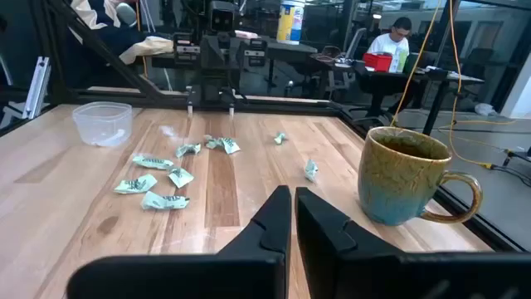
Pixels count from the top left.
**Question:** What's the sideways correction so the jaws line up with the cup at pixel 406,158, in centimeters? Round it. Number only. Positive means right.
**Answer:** 14

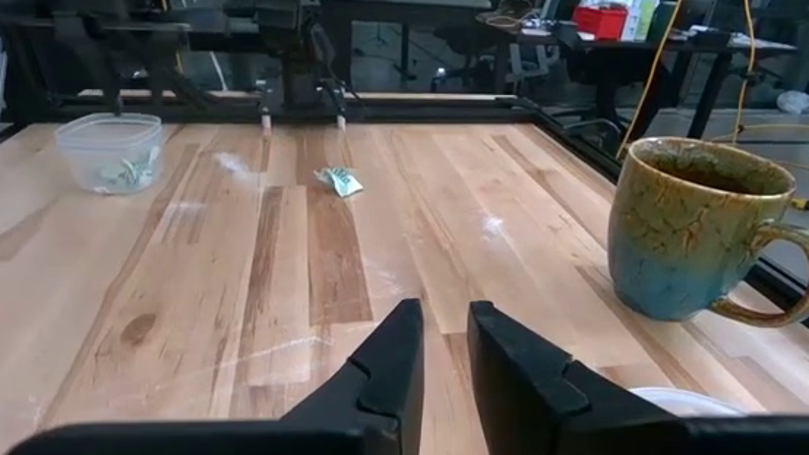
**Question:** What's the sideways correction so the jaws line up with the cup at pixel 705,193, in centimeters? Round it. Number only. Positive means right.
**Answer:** 17

